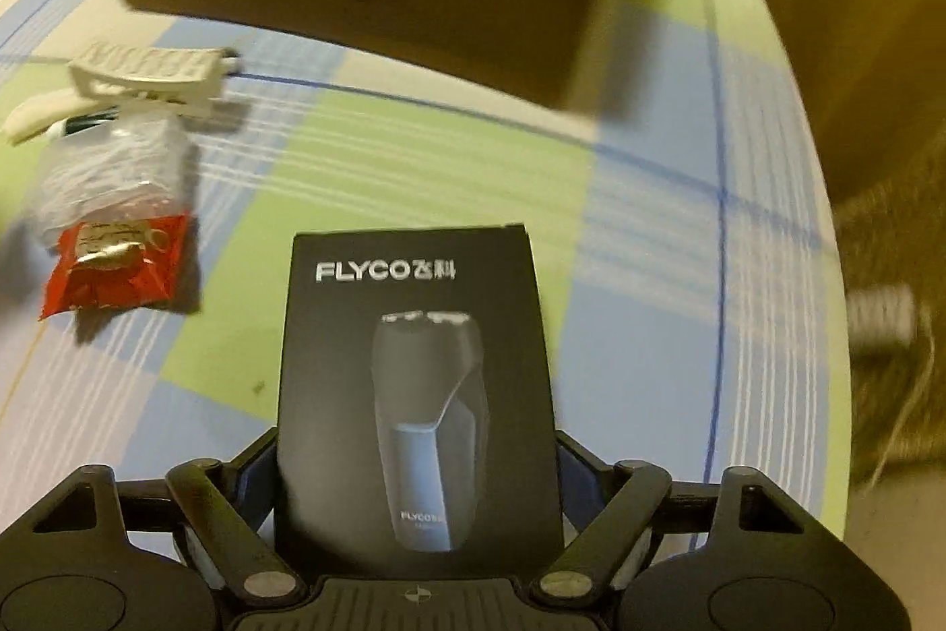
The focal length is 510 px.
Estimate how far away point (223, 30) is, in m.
0.27
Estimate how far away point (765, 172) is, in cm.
23.4
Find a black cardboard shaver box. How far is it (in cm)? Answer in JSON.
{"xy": [416, 452], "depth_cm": 11.5}
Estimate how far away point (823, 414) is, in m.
0.18
